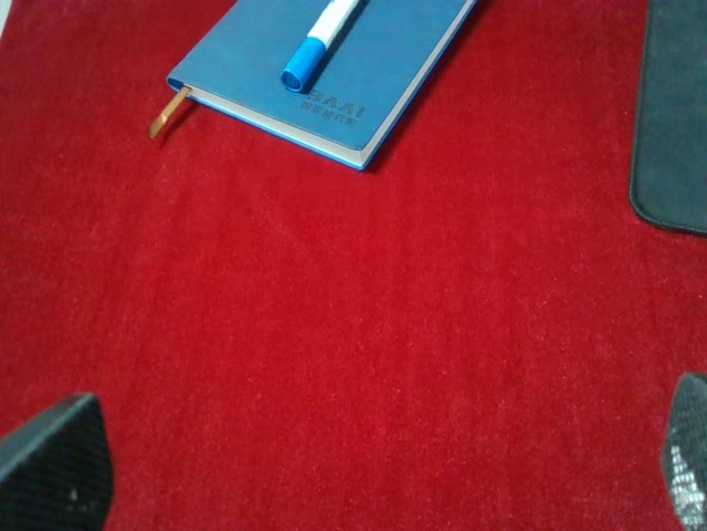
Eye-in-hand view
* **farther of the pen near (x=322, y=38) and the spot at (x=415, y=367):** the pen near (x=322, y=38)
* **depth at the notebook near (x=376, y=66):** 0.474 m
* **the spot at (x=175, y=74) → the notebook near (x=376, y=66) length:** 0.145 m
